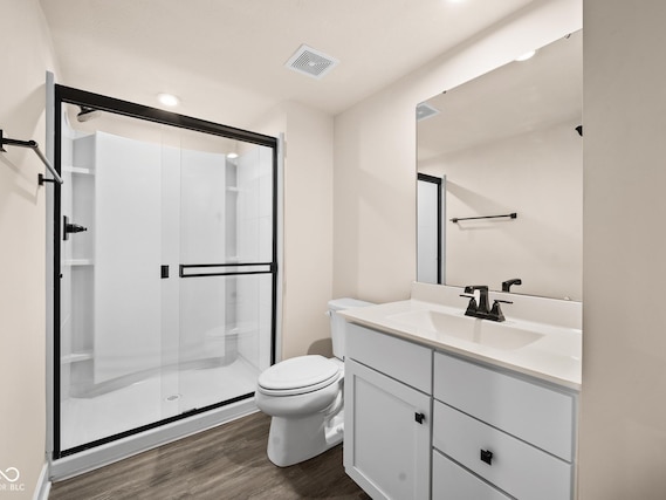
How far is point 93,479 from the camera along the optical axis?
1572 mm

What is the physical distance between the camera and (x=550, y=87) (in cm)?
124

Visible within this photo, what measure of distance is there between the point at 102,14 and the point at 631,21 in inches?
81.4

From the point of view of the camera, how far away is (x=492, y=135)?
146 centimetres

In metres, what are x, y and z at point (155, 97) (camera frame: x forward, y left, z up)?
(2.31, 1.34, 1.15)

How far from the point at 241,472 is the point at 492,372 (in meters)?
1.44

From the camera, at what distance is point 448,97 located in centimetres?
164

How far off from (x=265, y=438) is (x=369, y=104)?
2.37m

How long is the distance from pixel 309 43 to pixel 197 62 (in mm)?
730

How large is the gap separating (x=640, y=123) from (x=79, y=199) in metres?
2.73

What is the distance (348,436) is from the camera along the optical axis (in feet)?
4.75

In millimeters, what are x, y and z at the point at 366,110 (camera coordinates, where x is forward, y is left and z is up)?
(2205, -261, 1040)

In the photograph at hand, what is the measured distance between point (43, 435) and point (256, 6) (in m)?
2.32

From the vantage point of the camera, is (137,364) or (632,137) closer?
(632,137)

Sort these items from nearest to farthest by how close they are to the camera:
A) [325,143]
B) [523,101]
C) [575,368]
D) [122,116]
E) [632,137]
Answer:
[632,137] < [575,368] < [523,101] < [122,116] < [325,143]

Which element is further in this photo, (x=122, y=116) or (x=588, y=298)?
(x=122, y=116)

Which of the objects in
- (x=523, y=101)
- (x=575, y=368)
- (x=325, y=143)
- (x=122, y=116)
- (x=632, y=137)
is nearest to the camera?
(x=632, y=137)

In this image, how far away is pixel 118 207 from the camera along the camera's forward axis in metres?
2.23

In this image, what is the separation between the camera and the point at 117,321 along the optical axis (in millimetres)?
2325

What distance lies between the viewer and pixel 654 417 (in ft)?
1.55

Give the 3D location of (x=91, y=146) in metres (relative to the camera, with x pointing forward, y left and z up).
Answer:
(2.11, 1.65, 0.71)

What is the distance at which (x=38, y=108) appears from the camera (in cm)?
144
